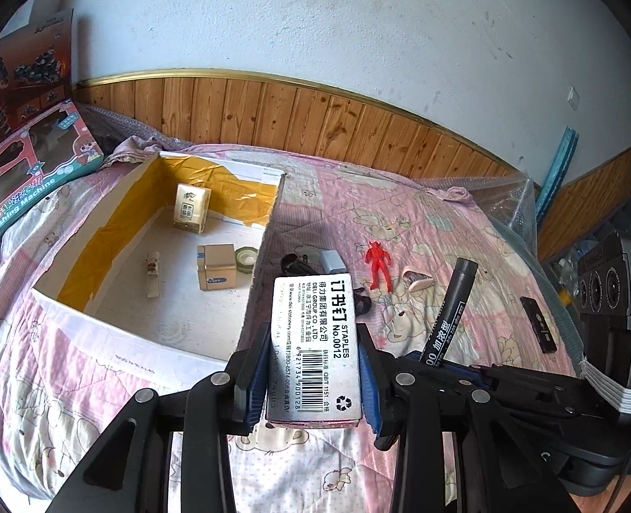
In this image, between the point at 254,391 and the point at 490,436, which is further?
the point at 254,391

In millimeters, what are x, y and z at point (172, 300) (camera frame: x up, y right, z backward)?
(-58, -192, -307)

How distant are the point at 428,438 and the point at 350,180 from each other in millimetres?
704

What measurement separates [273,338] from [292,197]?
485mm

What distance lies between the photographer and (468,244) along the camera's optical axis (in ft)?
2.072

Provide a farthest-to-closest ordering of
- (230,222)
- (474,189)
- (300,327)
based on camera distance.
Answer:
(474,189)
(230,222)
(300,327)

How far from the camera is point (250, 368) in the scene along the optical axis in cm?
8.2

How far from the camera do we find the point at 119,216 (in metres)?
0.290

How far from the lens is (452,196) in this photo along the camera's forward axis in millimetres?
786

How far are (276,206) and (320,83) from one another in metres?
0.464

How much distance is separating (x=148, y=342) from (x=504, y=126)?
3.573 ft

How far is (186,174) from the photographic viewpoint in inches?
14.95

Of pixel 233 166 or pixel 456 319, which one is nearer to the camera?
pixel 456 319

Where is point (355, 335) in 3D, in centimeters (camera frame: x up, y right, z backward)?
(-3.2, 1.7, -10.2)

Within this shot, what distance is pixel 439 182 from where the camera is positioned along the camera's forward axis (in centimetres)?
80.8

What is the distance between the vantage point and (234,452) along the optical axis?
0.654 ft

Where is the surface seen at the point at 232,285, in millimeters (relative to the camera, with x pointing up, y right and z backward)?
(-39, -113, -342)

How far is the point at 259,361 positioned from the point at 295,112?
26.76 inches

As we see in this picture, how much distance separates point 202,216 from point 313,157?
429 mm

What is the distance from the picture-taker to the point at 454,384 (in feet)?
0.336

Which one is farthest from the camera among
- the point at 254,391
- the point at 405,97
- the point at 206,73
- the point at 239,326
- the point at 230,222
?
the point at 405,97

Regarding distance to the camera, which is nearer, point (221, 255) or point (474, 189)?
point (221, 255)

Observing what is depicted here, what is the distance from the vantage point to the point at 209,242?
0.401m
